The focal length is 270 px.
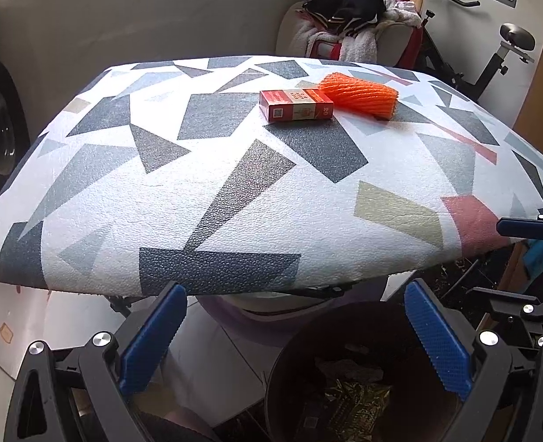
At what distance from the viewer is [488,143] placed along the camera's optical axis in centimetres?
34.0

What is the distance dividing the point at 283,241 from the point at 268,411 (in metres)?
0.192

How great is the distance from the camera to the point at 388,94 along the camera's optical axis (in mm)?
326

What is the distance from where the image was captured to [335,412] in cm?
33.6

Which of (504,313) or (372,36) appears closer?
(504,313)

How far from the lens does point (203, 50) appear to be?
3.468 ft

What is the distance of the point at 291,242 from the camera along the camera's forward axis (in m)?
0.200

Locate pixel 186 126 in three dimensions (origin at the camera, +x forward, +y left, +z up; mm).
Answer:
(314, 109, 116)

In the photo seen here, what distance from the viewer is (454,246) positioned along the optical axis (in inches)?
8.06

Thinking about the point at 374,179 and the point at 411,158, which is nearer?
the point at 374,179

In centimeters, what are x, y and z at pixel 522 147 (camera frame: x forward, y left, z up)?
(35.2, -50.1, 13.8)

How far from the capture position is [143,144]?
0.936 ft

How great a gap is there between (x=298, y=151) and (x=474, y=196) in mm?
208

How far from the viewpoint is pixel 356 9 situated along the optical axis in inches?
31.25

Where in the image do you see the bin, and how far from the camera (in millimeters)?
(388,317), 333 millimeters

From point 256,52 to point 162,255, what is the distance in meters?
1.350

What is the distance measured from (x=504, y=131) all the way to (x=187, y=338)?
882 mm

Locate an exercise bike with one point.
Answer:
(511, 43)

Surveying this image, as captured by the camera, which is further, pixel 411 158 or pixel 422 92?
pixel 422 92
